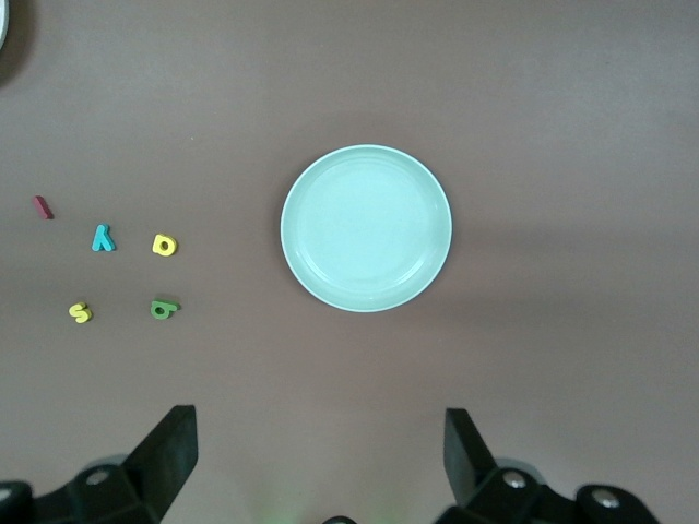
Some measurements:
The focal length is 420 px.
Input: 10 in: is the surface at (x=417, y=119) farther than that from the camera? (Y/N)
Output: Y.
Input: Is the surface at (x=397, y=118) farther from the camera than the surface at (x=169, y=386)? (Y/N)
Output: N.
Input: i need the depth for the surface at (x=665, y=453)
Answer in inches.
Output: 24.4 in.
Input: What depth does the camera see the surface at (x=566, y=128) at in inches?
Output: 19.1 in.
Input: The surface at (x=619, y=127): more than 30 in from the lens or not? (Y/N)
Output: N.
